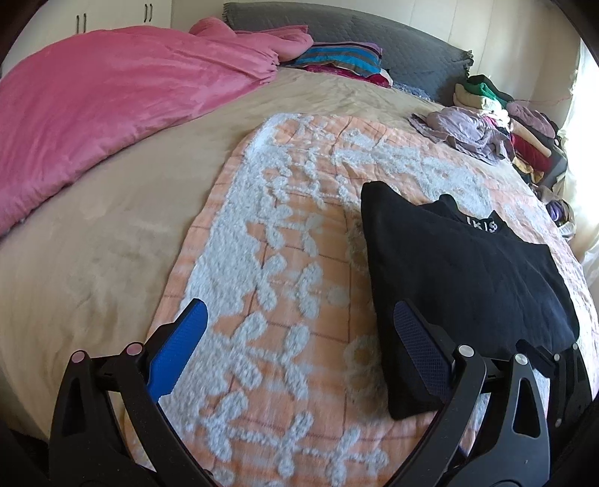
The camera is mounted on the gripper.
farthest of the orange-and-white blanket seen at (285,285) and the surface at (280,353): orange-and-white blanket seen at (285,285)
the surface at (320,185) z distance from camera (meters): 0.280
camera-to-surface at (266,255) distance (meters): 0.205
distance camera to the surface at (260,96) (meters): 0.619
